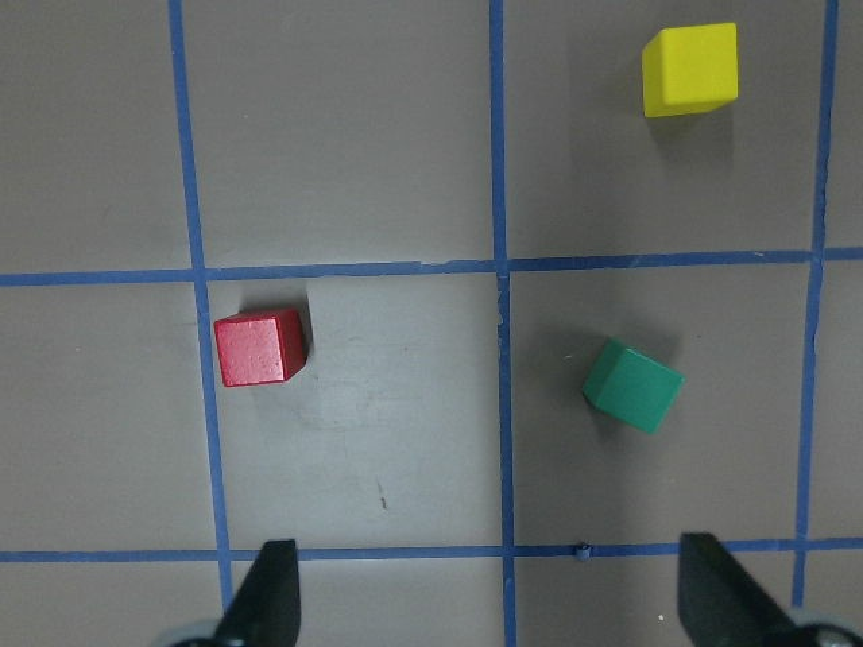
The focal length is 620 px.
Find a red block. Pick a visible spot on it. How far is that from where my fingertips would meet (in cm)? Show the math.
Where the fingertips would meet: pixel (483, 549), depth ≈ 16.0 cm
Red block: pixel (259, 344), depth ≈ 43.5 cm
Forward = object depth - fingertip depth = 43.5 - 16.0 = 27.5 cm
Right of the fingertips ≈ -13.6 cm
Down from the fingertips ≈ -4.3 cm
Straight-line distance = √(forward² + right² + down²) = √(27.5² + (-13.6)² + (-4.3)²) = 31.0 cm
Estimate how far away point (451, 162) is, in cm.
46.8
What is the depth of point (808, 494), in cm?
50.7
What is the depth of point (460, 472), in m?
0.508
